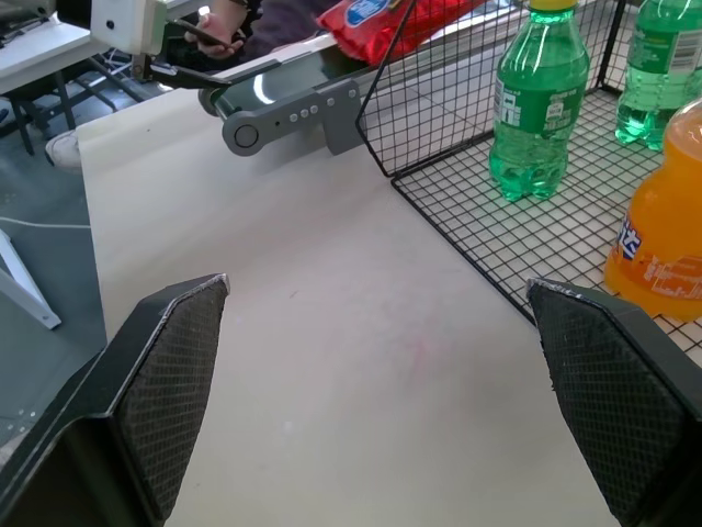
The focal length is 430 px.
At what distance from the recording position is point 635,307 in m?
0.074

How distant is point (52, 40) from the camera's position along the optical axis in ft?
3.029

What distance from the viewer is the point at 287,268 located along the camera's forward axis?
357mm

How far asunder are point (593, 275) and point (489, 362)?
10.7 cm

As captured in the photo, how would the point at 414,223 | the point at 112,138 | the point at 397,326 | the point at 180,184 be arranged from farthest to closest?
1. the point at 112,138
2. the point at 180,184
3. the point at 414,223
4. the point at 397,326

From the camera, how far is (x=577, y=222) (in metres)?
0.342

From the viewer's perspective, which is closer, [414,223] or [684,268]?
[684,268]

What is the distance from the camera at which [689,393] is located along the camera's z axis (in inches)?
2.30

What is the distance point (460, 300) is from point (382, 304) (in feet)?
0.183

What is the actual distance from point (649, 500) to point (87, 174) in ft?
1.954

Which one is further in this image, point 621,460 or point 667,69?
point 667,69

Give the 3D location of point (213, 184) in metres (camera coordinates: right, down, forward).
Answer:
(-0.140, -0.082, 0.458)

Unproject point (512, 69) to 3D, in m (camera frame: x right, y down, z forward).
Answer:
(0.118, -0.135, 0.300)

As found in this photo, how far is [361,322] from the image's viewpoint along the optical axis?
12.17 inches

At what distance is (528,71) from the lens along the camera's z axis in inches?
11.58

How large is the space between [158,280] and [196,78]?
202 millimetres

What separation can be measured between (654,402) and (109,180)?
0.554 m

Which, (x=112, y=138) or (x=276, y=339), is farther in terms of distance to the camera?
(x=112, y=138)

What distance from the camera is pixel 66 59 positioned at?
90.0 cm

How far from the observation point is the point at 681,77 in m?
0.343

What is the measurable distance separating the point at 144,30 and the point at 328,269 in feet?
0.707

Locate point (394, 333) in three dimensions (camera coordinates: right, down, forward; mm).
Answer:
(34, 49, 299)

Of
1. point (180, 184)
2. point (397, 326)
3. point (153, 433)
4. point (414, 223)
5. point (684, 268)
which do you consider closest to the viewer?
point (153, 433)
